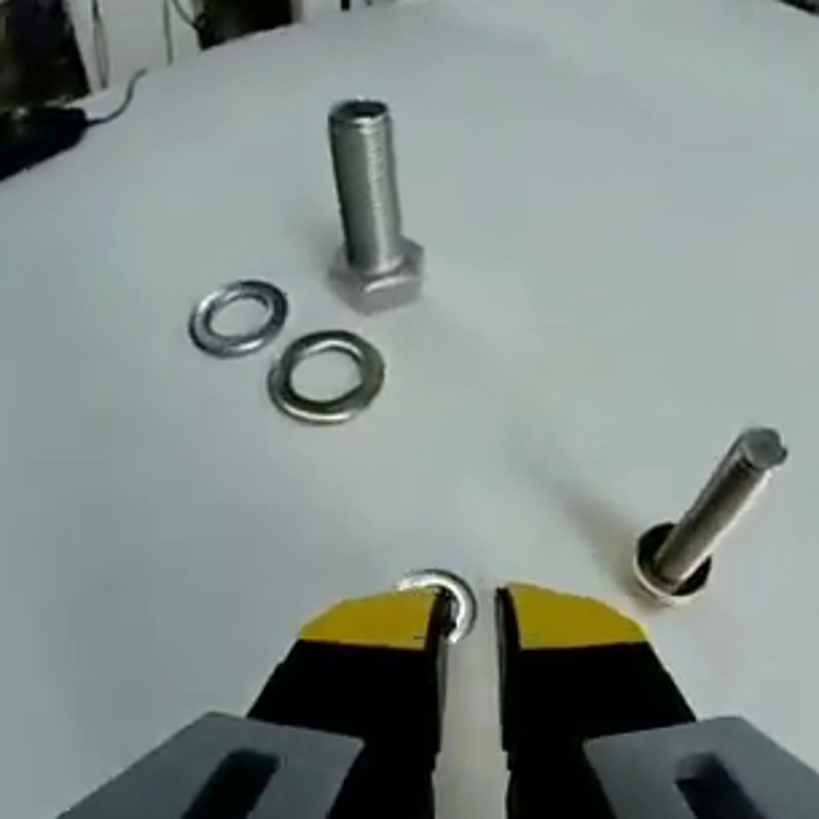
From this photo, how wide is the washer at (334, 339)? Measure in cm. 3.5
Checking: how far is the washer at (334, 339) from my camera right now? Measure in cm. 17.8
